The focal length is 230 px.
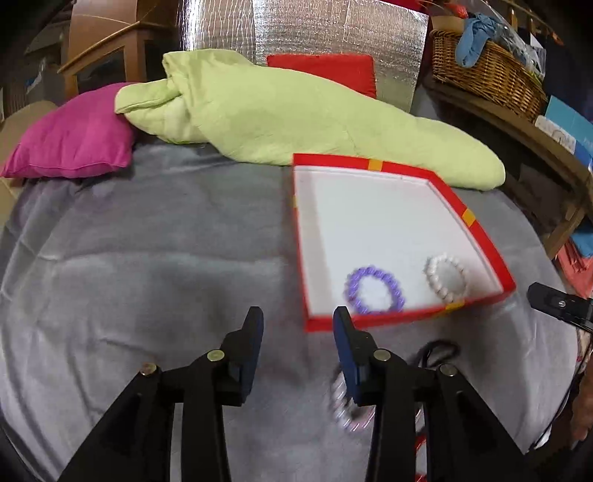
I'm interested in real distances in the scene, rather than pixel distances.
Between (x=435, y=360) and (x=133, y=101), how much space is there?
0.580 metres

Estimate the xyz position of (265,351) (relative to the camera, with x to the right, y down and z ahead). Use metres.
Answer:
(-0.024, 0.077, 0.167)

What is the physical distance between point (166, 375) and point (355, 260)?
0.199m

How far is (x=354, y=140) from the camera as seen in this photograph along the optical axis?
0.345 meters

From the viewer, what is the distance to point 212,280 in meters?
0.210

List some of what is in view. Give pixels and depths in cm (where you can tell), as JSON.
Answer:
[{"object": "white pearl-like bracelet", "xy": [447, 276]}, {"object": "purple beaded bracelet", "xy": [375, 289]}, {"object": "shallow box", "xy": [478, 226], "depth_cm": 25.1}, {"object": "pale beaded bracelet", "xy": [341, 408]}]

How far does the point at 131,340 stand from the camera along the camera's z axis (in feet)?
0.508

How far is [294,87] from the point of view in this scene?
0.303 m

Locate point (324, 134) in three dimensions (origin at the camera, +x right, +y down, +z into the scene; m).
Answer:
(0.048, -0.200, 0.339)

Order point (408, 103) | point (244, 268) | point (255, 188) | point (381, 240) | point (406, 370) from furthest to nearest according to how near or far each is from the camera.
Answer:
point (408, 103)
point (255, 188)
point (381, 240)
point (244, 268)
point (406, 370)

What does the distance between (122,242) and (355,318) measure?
11.23 inches

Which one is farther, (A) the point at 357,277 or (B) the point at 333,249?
(B) the point at 333,249

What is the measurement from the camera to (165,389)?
0.061m

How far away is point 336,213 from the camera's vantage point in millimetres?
277

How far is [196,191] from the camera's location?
0.311 m

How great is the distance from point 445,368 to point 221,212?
0.279m

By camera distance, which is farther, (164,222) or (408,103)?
(408,103)

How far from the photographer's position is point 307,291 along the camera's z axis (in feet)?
0.666
